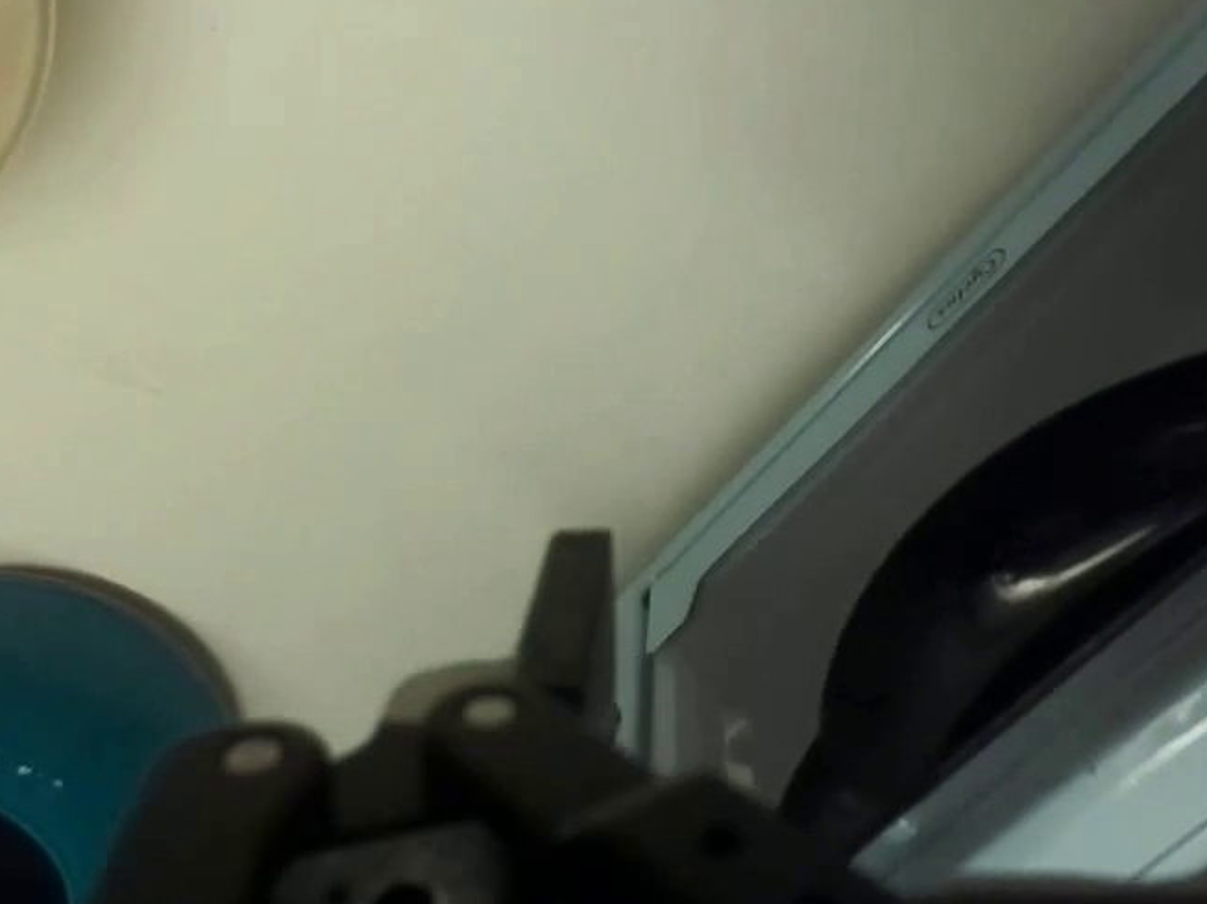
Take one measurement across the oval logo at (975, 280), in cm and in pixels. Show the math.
Real size ~ 2.6 cm
Endpoints: (927, 329), (1006, 250)
Size in the image = sqrt((1006 - 927)**2 + (329 - 250)**2) = 112 px
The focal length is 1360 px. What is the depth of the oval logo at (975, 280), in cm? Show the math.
Distance = focal length * real size / size in the image = 1360 * 2.6 / 112 = 31.6 cm
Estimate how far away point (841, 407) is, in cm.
35.3
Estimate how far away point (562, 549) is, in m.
0.146
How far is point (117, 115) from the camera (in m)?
0.352
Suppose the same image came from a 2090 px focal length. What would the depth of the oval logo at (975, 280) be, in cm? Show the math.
Distance = focal length * real size / size in the image = 2090 * 2.6 / 112 = 48.5 cm
